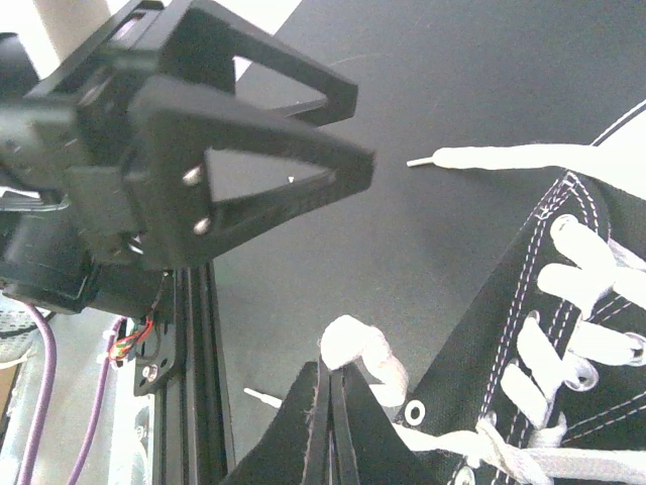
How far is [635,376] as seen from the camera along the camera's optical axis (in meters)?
0.11

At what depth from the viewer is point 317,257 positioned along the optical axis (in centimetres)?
26.6

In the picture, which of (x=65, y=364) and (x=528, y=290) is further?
(x=65, y=364)

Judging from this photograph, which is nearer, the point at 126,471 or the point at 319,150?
the point at 319,150

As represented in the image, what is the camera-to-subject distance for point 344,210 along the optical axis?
0.867 feet

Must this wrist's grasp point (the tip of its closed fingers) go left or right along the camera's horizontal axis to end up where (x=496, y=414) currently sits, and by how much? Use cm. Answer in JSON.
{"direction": "right", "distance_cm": 4.9}

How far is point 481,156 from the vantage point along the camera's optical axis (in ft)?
0.63

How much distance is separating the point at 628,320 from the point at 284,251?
21.7cm

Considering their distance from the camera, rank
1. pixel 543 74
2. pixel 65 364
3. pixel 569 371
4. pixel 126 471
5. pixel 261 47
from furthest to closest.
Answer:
1. pixel 65 364
2. pixel 126 471
3. pixel 543 74
4. pixel 261 47
5. pixel 569 371

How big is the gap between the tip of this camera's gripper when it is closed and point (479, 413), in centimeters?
6.4

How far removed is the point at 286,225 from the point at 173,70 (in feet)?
0.58

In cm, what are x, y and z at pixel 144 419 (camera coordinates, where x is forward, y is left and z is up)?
(33.7, 15.0, -15.2)

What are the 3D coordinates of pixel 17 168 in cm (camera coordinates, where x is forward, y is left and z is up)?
(13.5, 10.4, 2.6)

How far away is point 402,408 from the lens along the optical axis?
0.15 meters

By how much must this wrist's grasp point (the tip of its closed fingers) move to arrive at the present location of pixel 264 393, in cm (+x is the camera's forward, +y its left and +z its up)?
(15.6, 3.7, -6.2)

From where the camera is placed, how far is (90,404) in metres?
0.44

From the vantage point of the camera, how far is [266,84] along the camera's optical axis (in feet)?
1.42

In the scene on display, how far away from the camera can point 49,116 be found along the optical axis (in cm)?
10.6

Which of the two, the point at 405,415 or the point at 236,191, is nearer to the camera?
the point at 405,415

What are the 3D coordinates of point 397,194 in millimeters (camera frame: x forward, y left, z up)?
(236, -47, 29)

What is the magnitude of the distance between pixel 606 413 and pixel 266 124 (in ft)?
0.43

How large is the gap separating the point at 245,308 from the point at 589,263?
0.23m

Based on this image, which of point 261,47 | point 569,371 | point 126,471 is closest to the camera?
point 569,371

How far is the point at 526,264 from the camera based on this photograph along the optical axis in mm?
137

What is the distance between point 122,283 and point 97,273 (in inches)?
0.98

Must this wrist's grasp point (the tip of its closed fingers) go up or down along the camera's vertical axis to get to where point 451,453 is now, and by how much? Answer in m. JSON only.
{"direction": "down", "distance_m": 0.030}

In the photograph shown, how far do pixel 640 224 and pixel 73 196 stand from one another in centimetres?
16.9
